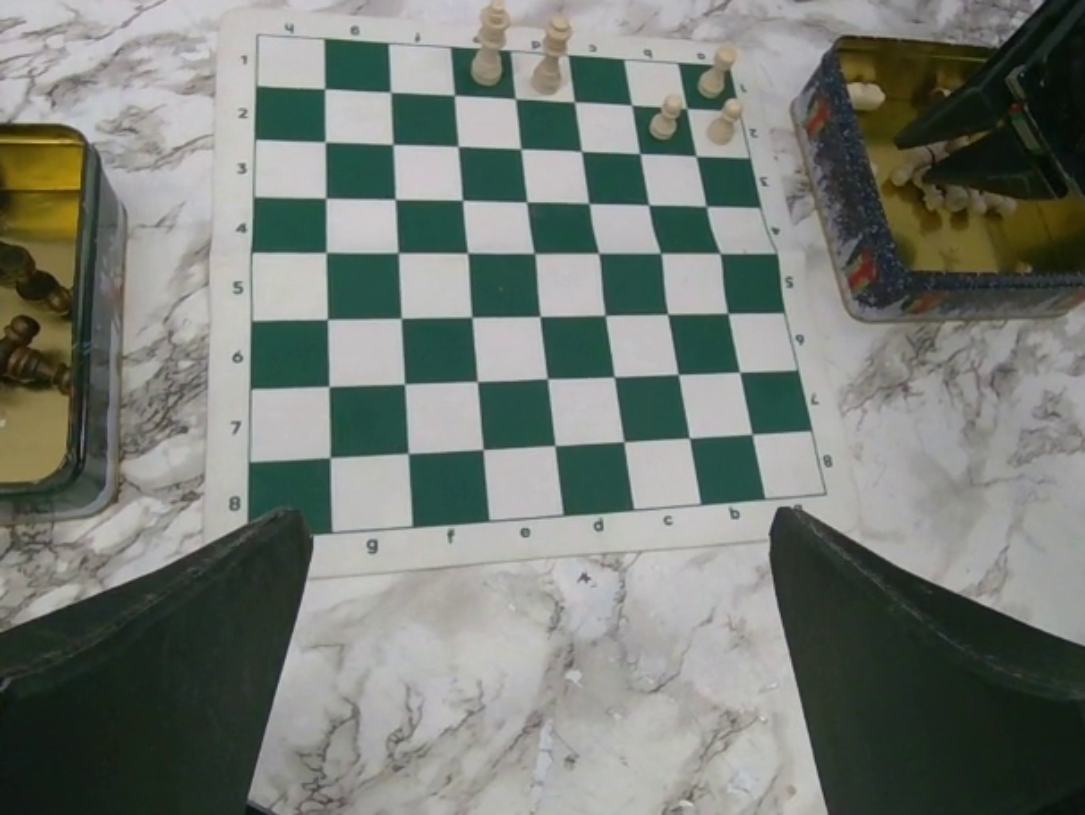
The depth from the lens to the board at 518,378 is 16.1 inches.
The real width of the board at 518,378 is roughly 13.0 inches.
